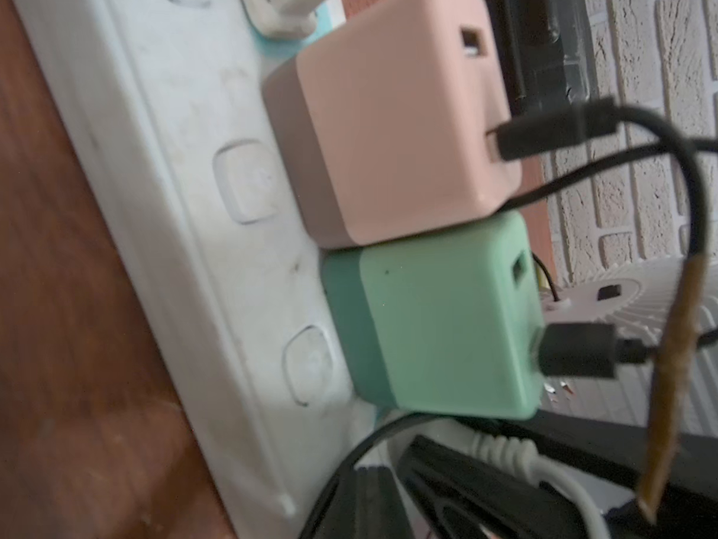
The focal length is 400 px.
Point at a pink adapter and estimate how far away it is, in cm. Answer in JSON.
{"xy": [387, 102], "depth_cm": 7.2}
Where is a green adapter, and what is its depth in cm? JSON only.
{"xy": [434, 299], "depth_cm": 8.2}
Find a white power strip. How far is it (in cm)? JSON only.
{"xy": [155, 60], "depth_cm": 6.8}
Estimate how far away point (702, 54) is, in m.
0.486
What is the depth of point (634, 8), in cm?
51.0
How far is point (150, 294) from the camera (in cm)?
8.3
